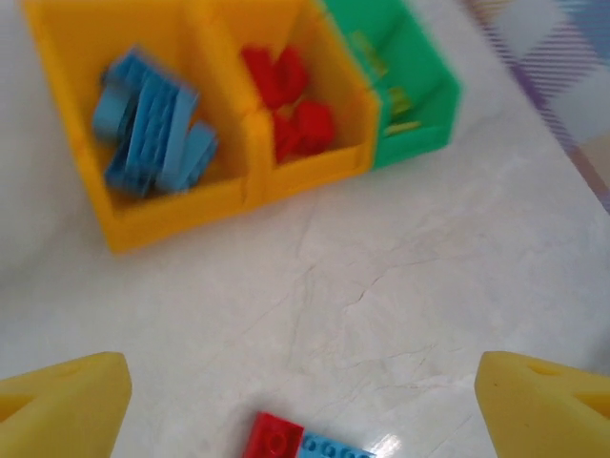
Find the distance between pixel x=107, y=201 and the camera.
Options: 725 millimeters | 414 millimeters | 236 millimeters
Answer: 236 millimeters
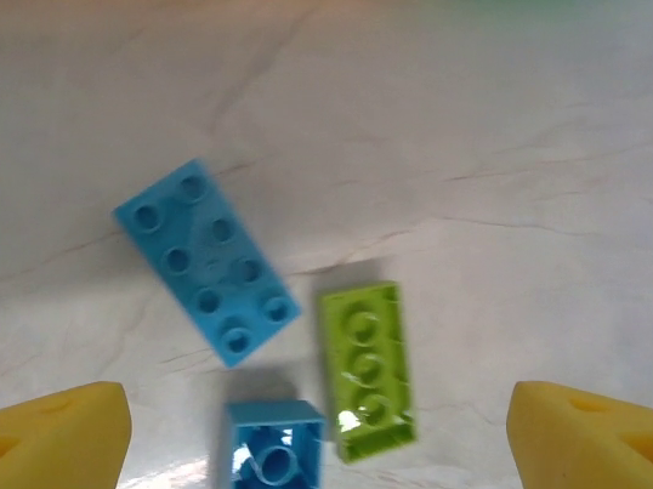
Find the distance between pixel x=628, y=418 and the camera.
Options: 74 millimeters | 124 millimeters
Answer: 74 millimeters
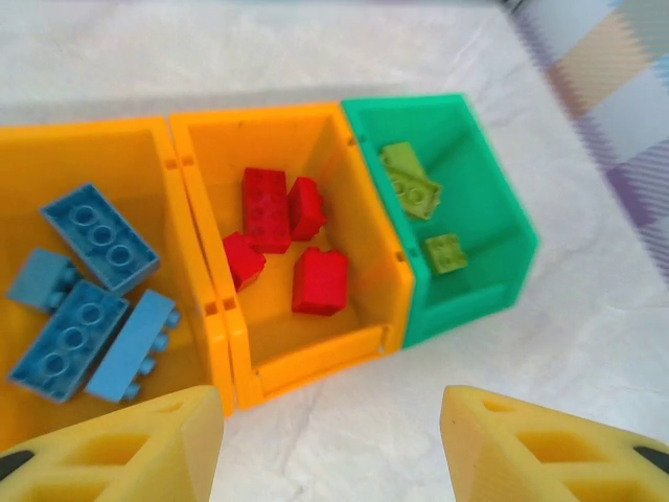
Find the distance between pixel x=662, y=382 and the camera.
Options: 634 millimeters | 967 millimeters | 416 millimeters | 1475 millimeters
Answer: 416 millimeters
